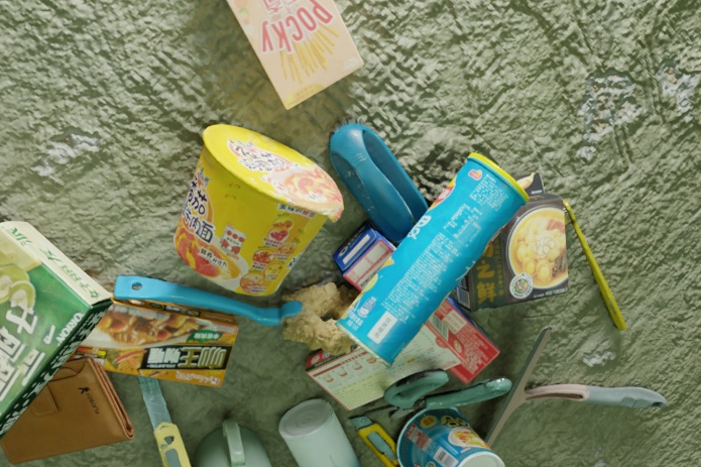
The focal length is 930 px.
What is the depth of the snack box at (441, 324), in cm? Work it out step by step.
Edge pixels: (345, 241), (487, 366)
Actual span across the line of sight ≈ 20.0 cm
Span in pixels = sqrt((487 - 345)^2 + (366 - 241)^2) = 189 px
Depth = focal length * actual span / span in pixels = 930 * 20.0 / 189 = 98.4 cm
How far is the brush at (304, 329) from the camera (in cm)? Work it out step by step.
Edge pixels: (115, 283), (354, 344)
Actual span across the line of sight ≈ 24.7 cm
Span in pixels = sqrt((354 - 115)^2 + (344 - 283)^2) = 247 px
Depth = focal length * actual span / span in pixels = 930 * 24.7 / 247 = 93.0 cm
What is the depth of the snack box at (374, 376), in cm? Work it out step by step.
Edge pixels: (307, 373), (438, 320)
Actual span across the line of sight ≈ 14.9 cm
Span in pixels = sqrt((438 - 307)^2 + (373 - 320)^2) = 141 px
Depth = focal length * actual span / span in pixels = 930 * 14.9 / 141 = 98.3 cm
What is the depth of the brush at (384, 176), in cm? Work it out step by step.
Edge pixels: (338, 127), (412, 227)
Actual span across the line of sight ≈ 12.1 cm
Span in pixels = sqrt((412 - 338)^2 + (227 - 127)^2) = 124 px
Depth = focal length * actual span / span in pixels = 930 * 12.1 / 124 = 90.8 cm
